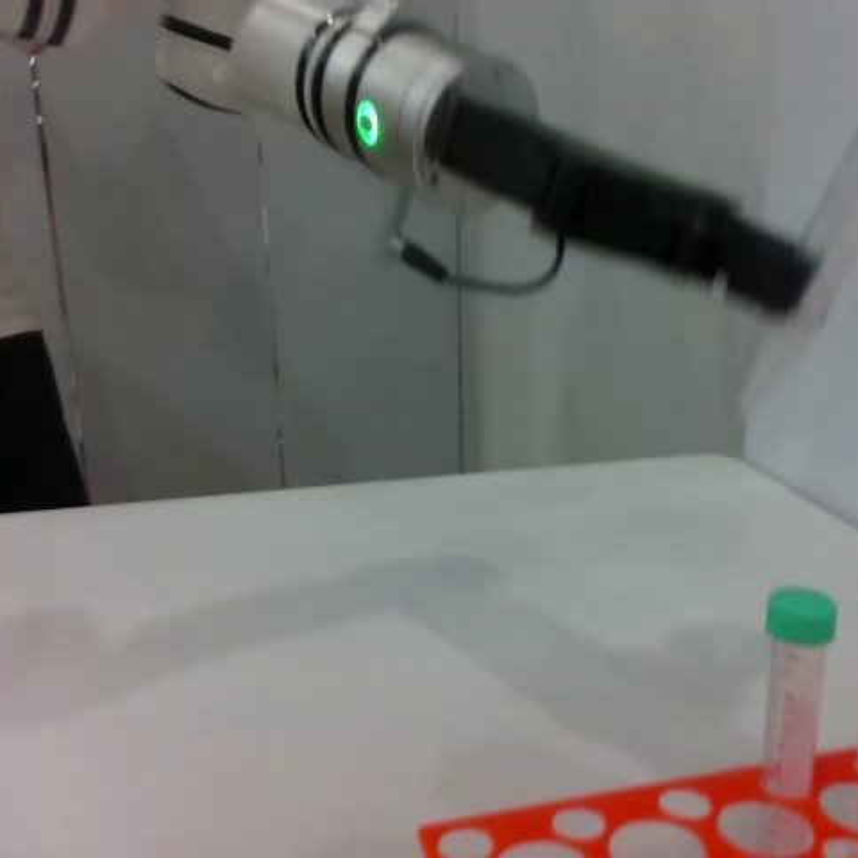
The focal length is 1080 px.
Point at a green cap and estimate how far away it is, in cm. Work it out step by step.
Location: (803, 615)
Edge pixels: (767, 617), (835, 617)
Size in the image = 835 − 767 = 68 px
Real size ≈ 2.2 cm
Distance = focal length × real size / size in the image = 1080 × 2.2 / 68 = 34.9 cm
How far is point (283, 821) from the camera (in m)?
0.471
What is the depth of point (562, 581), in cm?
70.0
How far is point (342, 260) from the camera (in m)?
1.595
